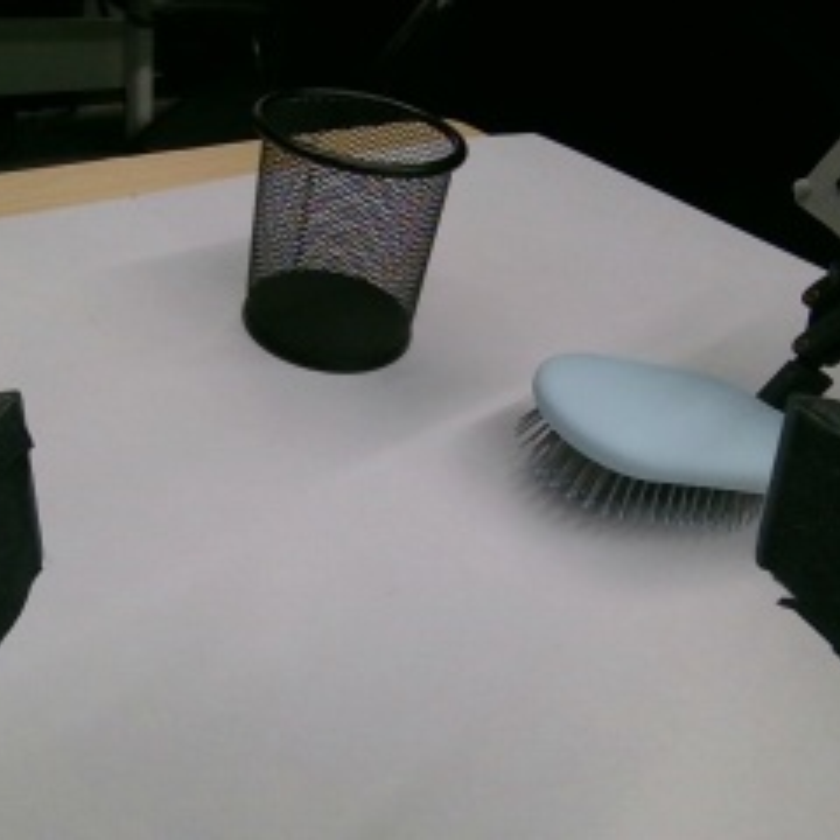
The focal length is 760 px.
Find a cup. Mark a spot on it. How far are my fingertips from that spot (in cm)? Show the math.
Where the fingertips would meet: at (416, 433), depth ≈ 11.2 cm
Cup: at (309, 306), depth ≈ 32.8 cm
Ahead = object depth − fingertip depth = 32.8 − 11.2 = 21.6 cm
Right of the fingertips ≈ -2.7 cm
Down from the fingertips ≈ -5.1 cm
Total distance = √(ahead² + right² + down²) = √(21.6² + (-2.7)² + (-5.1)²) = 22.4 cm
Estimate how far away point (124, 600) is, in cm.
23.5
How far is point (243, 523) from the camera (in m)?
0.267
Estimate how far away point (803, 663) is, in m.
0.261
